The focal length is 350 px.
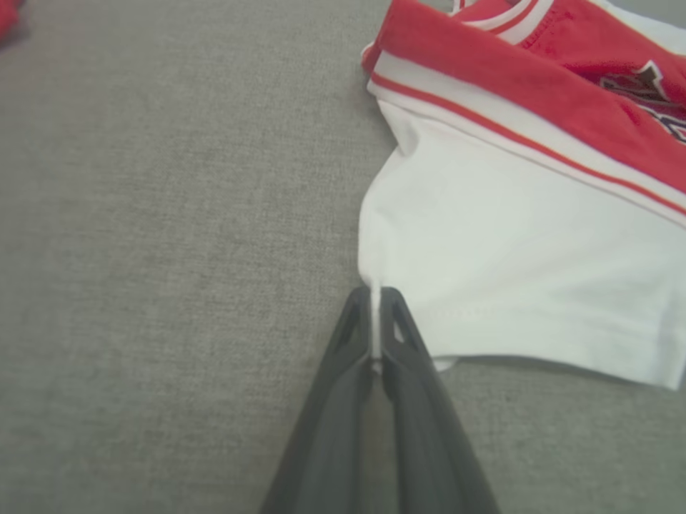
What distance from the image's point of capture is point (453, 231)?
0.118m

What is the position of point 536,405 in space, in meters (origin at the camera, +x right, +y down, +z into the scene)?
(0.055, 0.043, 0.092)

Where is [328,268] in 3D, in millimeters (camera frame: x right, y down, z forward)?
(-4, 3, 110)

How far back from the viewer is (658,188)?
12.7 cm

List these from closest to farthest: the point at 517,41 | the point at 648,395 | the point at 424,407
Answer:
1. the point at 424,407
2. the point at 648,395
3. the point at 517,41

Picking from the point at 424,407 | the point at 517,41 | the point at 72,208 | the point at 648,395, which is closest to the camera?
the point at 424,407

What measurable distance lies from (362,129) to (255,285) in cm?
8.1

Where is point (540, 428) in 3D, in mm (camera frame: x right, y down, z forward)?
(55, 48, 89)

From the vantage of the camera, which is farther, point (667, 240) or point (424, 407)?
point (667, 240)

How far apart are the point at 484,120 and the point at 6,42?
0.212m

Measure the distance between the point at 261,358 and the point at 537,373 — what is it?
81 mm

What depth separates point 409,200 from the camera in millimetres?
124

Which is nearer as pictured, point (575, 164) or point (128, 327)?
point (128, 327)

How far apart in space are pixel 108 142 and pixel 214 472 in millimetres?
116

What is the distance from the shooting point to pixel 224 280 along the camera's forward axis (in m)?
0.105

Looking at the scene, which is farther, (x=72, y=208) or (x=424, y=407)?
(x=72, y=208)

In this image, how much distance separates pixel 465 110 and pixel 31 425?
0.167m

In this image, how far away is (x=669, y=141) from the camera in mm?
146

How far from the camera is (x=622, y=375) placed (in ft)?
0.317

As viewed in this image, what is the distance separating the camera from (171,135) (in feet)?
0.446

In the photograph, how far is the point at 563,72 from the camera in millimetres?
132

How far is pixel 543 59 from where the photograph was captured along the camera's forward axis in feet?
0.429

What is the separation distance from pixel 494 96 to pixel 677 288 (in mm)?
99
